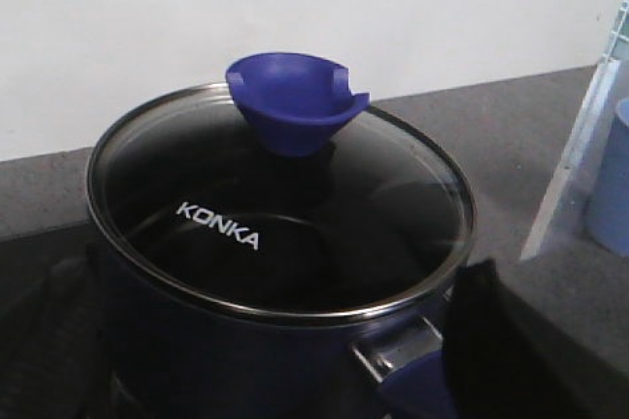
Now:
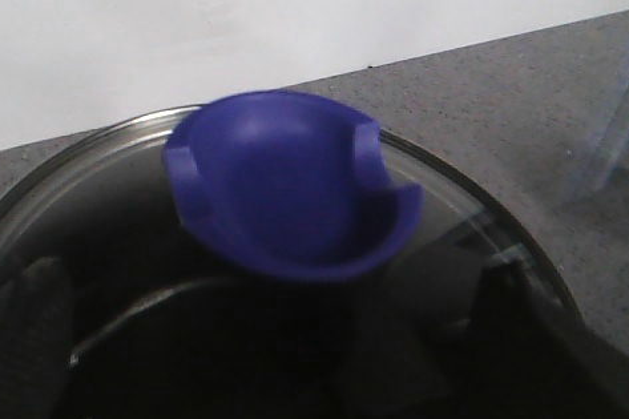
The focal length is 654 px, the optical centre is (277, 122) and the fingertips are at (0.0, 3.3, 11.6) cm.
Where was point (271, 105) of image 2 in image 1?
[286, 59]
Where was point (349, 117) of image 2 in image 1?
[331, 66]
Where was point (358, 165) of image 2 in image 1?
[335, 87]
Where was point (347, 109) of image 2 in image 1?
[330, 61]
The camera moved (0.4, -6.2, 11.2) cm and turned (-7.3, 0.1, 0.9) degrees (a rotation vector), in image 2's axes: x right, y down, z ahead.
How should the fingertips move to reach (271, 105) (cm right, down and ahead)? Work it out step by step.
Same point in image 1: (286, 59)
Lens distortion: small
Corrected for the turn = (286, 59) rotated by (7.3, -0.1, -0.9) degrees = (283, -27)
Disparity in y = -27 - 105 = -132 px
Pixels from centre = -27 - 122 = -149 px
Depth = (focal length * move down - pixels from centre * move ahead) / disparity = (654 * (-6.2) - (-149) * 11.2) / (-132) = (-4054.8 - (-1668.8)) / (-132) = -2386 / (-132) = 18.1 cm
Right of the camera = (x - centre x) * depth / focal length = (271 - 277) * 18.1 / 654 = -0.2 cm
Down from the camera = (y - centre y) * depth / focal length = (105 - 122) * 18.1 / 654 = -0.5 cm
Offset = (right, down, depth) - fingertips = (-0.2, -0.5, 18.1) - (0.0, 3.3, 11.6) = (-0.2, -3.8, 6.5) cm
Between the fingers? no
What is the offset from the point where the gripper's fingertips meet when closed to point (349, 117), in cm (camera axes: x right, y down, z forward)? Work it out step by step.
Same point in image 1: (331, 66)
Lens distortion: small
Corrected for the turn = (331, 66) rotated by (7.3, -0.1, -0.9) degrees = (329, -20)
Disparity in y = -20 - 117 = -137 px
Pixels from centre = -20 - 122 = -142 px
Depth = (focal length * move down - pixels from centre * move ahead) / disparity = (654 * (-6.2) - (-142) * 11.2) / (-137) = (-4054.8 - (-1590.4)) / (-137) = -2464.4 / (-137) = 18.0 cm
Right of the camera = (x - centre x) * depth / focal length = (349 - 277) * 18.0 / 654 = 2.0 cm
Down from the camera = (y - centre y) * depth / focal length = (117 - 122) * 18.0 / 654 = -0.1 cm
Offset = (right, down, depth) - fingertips = (2.0, -0.1, 18.0) - (0.0, 3.3, 11.6) = (2.0, -3.4, 6.4) cm
Between the fingers? no
